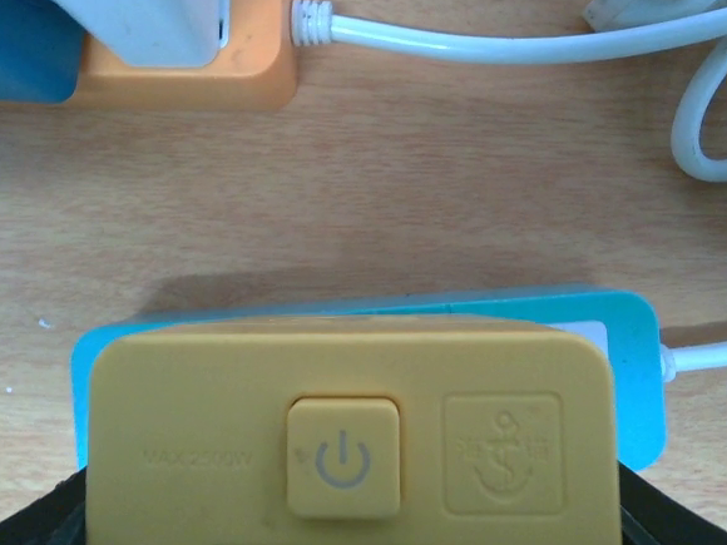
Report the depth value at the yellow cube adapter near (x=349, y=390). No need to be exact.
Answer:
Around 5 cm.
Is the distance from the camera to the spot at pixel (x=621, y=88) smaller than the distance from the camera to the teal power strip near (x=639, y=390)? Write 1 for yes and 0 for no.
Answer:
0
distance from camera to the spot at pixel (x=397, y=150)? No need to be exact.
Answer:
The spot at pixel (x=397, y=150) sits about 16 cm away.
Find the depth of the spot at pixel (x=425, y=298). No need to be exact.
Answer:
I'd say 15 cm.
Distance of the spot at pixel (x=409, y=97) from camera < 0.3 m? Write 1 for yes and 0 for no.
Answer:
1
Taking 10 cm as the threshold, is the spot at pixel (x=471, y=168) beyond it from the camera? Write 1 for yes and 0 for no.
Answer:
1
